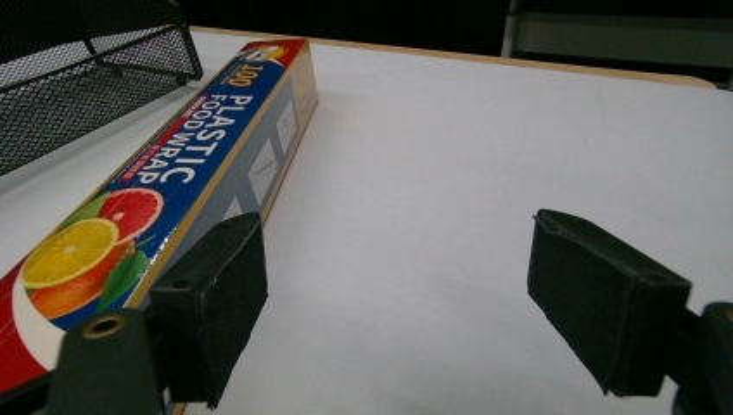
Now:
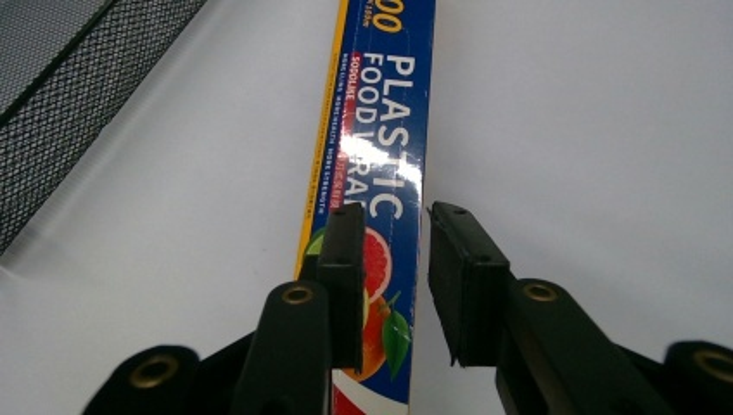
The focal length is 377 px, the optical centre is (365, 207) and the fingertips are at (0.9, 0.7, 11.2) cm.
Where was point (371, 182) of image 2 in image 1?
[172, 161]
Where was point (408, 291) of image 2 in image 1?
[164, 235]
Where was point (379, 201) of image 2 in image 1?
[174, 172]
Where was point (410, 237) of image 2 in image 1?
[191, 196]
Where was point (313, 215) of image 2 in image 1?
[100, 185]
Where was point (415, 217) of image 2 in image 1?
[206, 182]
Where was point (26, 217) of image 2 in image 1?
out of view
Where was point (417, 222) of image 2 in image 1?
[205, 186]
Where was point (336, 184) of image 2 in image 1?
[138, 162]
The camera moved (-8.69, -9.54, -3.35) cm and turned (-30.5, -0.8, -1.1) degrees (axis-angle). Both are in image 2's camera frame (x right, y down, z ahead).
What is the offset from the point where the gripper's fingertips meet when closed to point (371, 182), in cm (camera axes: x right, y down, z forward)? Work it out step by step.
Same point in image 1: (172, 161)
Lens distortion: small
Without the rotation = (172, 161) rotated by (30.5, 0.8, 1.1) degrees = (134, -86)
Disparity in y = -86 - 182 = -268 px
Pixels from centre = -86 - 207 = -293 px
Depth = (focal length * move down - pixels from centre * move ahead) / disparity = (377 * (-9.54) - (-293) * (-3.35)) / (-268) = (-3596.58 - 981.55) / (-268) = -4578.13 / (-268) = 17.1 cm
Right of the camera = (x - centre x) * depth / focal length = (371 - 365) * 17.1 / 377 = 0.3 cm
Down from the camera = (y - centre y) * depth / focal length = (182 - 207) * 17.1 / 377 = -1.1 cm
Offset = (right, down, depth) - fingertips = (0.3, -1.1, 17.1) - (0.9, 0.7, 11.2) = (-0.6, -1.8, 5.9) cm
Would the fingertips close on that exact spot? no
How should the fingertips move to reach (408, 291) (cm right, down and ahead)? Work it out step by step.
Same point in image 1: (164, 235)
Lens distortion: small
Without the rotation = (164, 235) rotated by (30.5, 0.8, 1.1) degrees = (150, 17)
Disparity in y = 17 - 291 = -274 px
Pixels from centre = 17 - 207 = -190 px
Depth = (focal length * move down - pixels from centre * move ahead) / disparity = (377 * (-9.54) - (-190) * (-3.35)) / (-274) = (-3596.58 - 636.5) / (-274) = -4233.08 / (-274) = 15.4 cm
Right of the camera = (x - centre x) * depth / focal length = (408 - 365) * 15.4 / 377 = 1.8 cm
Down from the camera = (y - centre y) * depth / focal length = (291 - 207) * 15.4 / 377 = 3.4 cm
Offset = (right, down, depth) - fingertips = (1.8, 3.4, 15.4) - (0.9, 0.7, 11.2) = (0.9, 2.7, 4.2) cm
Would the fingertips close on that exact spot? no
